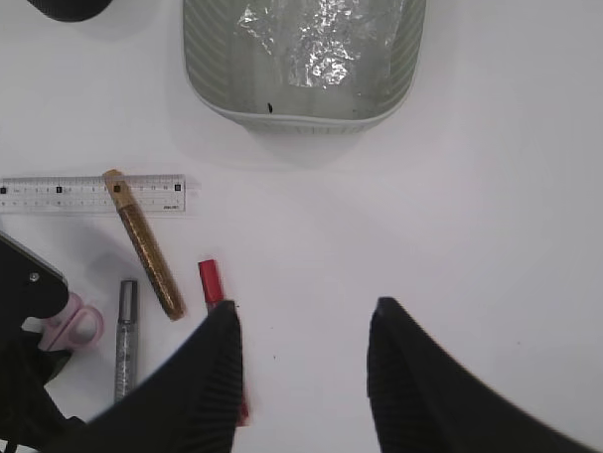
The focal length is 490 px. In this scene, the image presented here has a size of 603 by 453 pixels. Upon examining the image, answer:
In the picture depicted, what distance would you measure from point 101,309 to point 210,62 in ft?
0.704

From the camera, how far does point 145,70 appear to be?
0.404 meters

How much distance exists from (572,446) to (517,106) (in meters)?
0.372

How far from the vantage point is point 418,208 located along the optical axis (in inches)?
15.32

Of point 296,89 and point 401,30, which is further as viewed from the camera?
point 296,89

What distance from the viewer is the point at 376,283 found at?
15.32 inches

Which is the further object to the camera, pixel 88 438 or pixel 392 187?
pixel 392 187

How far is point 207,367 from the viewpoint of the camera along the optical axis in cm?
8.6

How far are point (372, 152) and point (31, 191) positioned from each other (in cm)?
28.1

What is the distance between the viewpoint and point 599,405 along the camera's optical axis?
1.241ft

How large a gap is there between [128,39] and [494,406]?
0.417 metres

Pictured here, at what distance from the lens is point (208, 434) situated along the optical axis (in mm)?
82

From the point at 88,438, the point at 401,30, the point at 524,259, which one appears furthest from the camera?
the point at 524,259

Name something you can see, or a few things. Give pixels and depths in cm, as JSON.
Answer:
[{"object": "ruler", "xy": [86, 193], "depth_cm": 40.1}, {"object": "plastic sheet", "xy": [310, 36], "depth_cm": 38.5}, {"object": "gold glue pen", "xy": [147, 245], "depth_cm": 38.6}, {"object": "red glue pen", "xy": [211, 281], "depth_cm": 38.4}]

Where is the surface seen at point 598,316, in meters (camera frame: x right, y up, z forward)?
(0.230, -0.069, 0.380)

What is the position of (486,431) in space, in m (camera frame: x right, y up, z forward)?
(0.025, -0.028, 0.067)

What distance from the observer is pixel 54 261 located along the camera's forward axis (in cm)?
40.3

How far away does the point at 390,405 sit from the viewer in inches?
3.81
